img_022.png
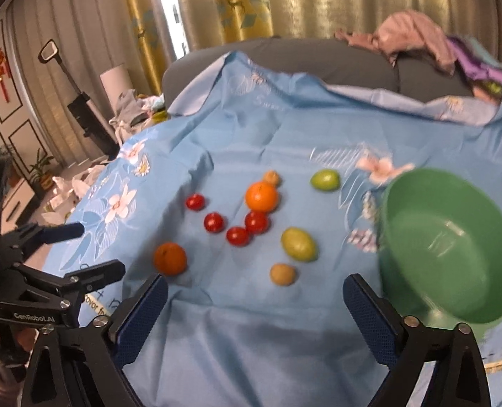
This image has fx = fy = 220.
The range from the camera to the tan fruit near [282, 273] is twenty-two centimetres.
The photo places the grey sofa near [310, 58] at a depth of fifty centimetres.
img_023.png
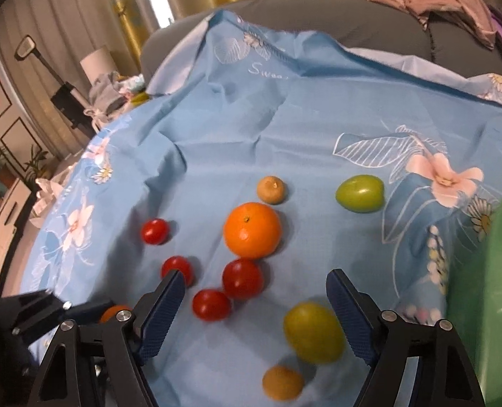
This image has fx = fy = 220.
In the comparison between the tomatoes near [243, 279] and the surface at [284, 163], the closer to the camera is the tomatoes near [243, 279].
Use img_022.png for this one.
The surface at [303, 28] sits seventy-four centimetres from the camera.
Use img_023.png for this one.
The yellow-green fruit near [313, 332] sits eleven centimetres from the camera.
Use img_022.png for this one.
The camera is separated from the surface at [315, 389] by fourteen centimetres.
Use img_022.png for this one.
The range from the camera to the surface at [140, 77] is one hundred six centimetres.
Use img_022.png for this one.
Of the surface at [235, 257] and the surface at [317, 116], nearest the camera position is the surface at [235, 257].
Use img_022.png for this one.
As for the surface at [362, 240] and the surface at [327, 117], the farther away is the surface at [327, 117].
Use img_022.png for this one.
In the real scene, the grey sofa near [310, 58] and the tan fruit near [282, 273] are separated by fifty-eight centimetres, point to point.
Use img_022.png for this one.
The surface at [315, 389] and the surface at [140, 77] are one hundred fifty-one centimetres apart.
